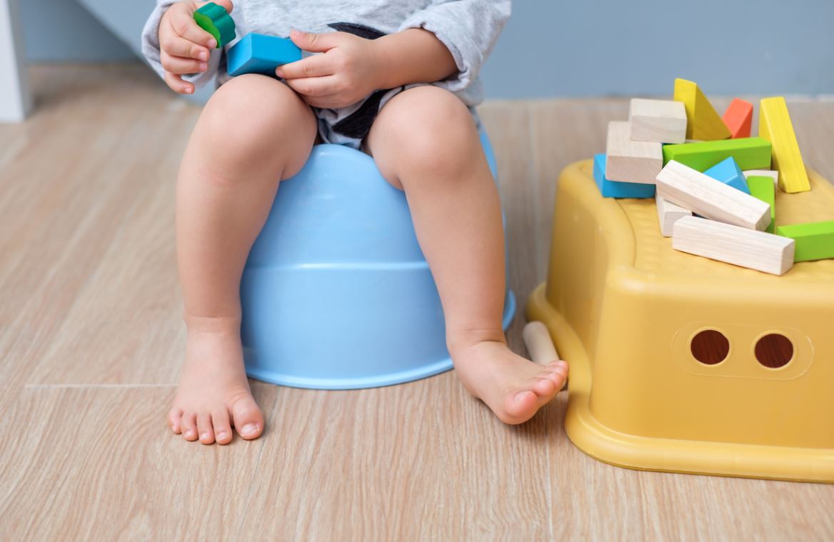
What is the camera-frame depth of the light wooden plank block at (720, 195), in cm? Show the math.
Opposite edges: (656, 175), (768, 226)
True size across the line of sight ≈ 11.1 cm
Size in pixels = √((768 - 656)² + (226 - 175)²) = 123 px
Focal length ≈ 890 px
Distance from the camera = focal length · true size / size in pixels = 890 · 11.1 / 123 = 80.3 cm
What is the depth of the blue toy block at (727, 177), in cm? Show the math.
Opposite edges: (703, 171), (751, 193)
True size across the line of sight ≈ 5.0 cm
Size in pixels = √((751 - 703)² + (193 - 171)²) = 53 px
Distance from the camera = focal length · true size / size in pixels = 890 · 5.0 / 53 = 84.0 cm
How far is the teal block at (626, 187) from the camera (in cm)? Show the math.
Opposite edges: (593, 158), (654, 196)
True size across the line of sight ≈ 7.3 cm
Size in pixels = √((654 - 593)² + (196 - 158)²) = 72 px
Distance from the camera = focal length · true size / size in pixels = 890 · 7.3 / 72 = 90.2 cm
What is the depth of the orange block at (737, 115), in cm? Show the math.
Opposite edges: (737, 97), (737, 138)
True size across the line of sight ≈ 4.4 cm
Size in pixels = 138 - 97 = 41 px
Distance from the camera = focal length · true size / size in pixels = 890 · 4.4 / 41 = 95.5 cm
